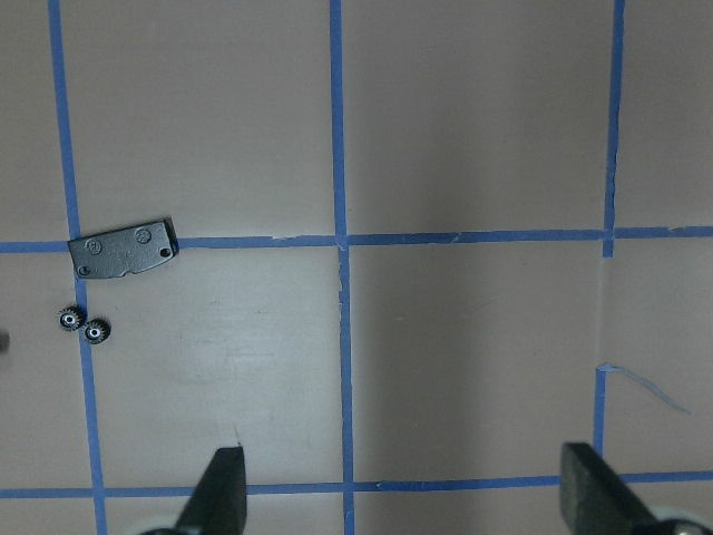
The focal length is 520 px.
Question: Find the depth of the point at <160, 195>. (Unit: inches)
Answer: 18.2 in.

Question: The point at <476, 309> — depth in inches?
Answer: 18.9 in.

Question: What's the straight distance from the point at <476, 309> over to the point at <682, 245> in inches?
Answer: 7.8 in.

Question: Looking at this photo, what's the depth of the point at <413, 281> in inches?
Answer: 18.7 in.

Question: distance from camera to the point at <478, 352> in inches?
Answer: 19.1 in.

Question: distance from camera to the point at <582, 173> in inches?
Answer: 18.2 in.

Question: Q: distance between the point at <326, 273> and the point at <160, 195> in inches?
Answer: 6.4 in.

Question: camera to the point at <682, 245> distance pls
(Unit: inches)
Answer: 18.6 in.

